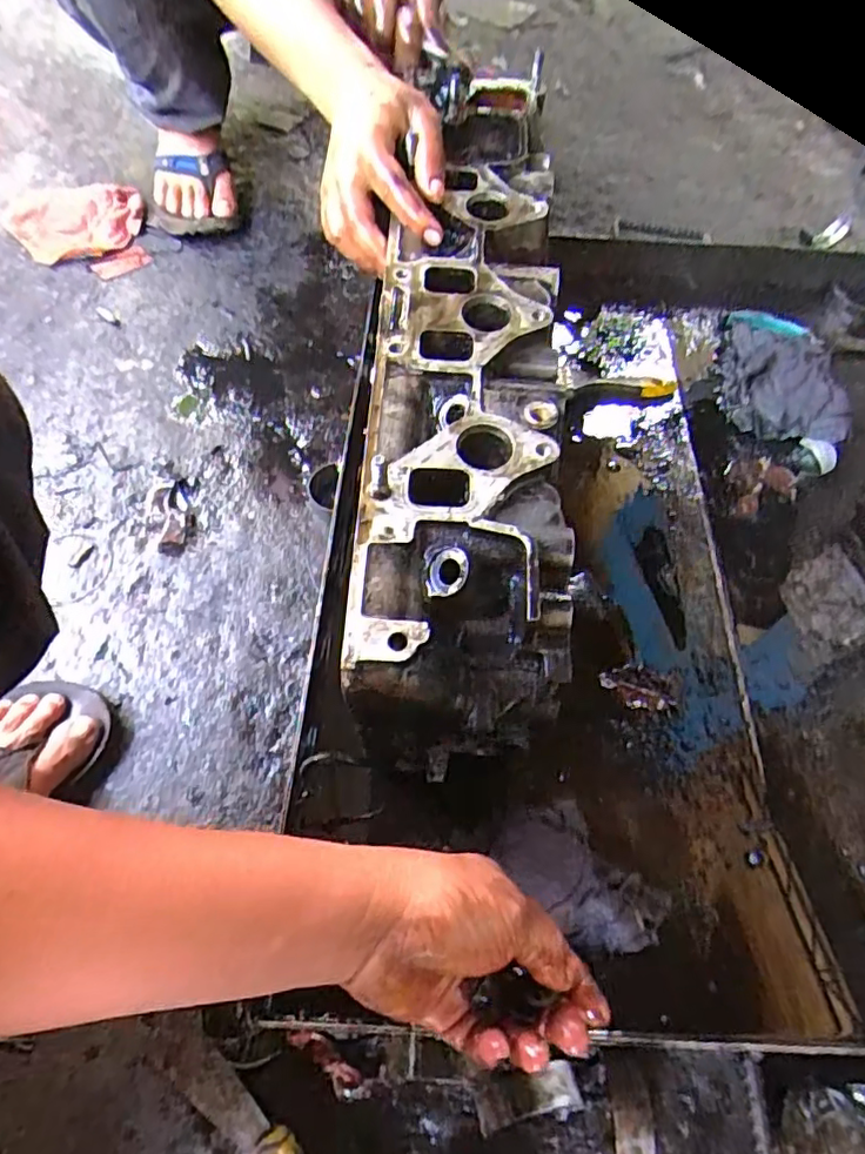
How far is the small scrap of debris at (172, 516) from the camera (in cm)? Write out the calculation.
Endpoints: (174, 479), (177, 556)
Actual size ≈ 7.4 cm
Size in the image = √((177 − 174)² + (556 − 479)²) = 77 px
Focal length ≈ 670 px
Depth = focal length × actual size / size in the image = 670 × 7.4 / 77 = 64.4 cm
